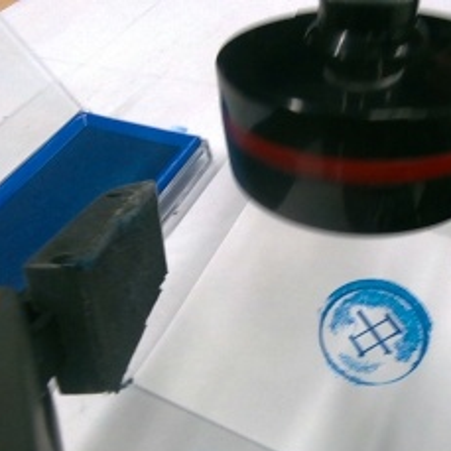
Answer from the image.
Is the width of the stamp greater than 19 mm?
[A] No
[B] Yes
[B] Yes
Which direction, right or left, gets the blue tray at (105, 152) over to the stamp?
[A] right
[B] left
[A] right
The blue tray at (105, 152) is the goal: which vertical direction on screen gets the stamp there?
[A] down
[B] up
[B] up
